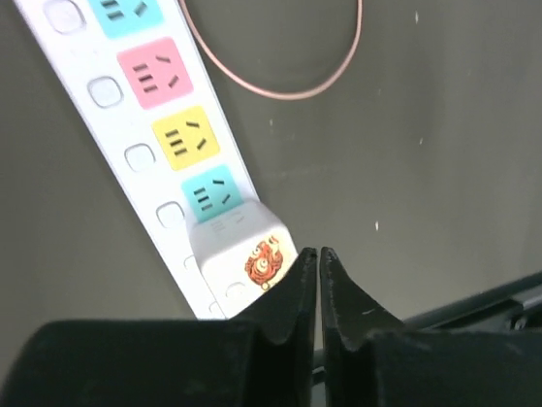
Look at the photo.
If a crop mistakenly cut the power strip out of the photo, which half was removed, left or right? Answer: Left.
Would a gripper nudging the power strip straight to the image's vertical midline push it left or right? Answer: Right.
If the gripper must move toward the plug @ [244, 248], should it shift left or right in the camera image? Answer: Left.
If the robot must leave behind whichever item appears nearer the top of the photo, which of the plug or the power strip does it take? Answer: The plug.
If only the plug can be moved, which way, right or left, should it go in the camera image to line up with the gripper? Answer: Right.
If y grows downward from the top of the photo, does the plug have a smaller y than the power strip? Answer: No.
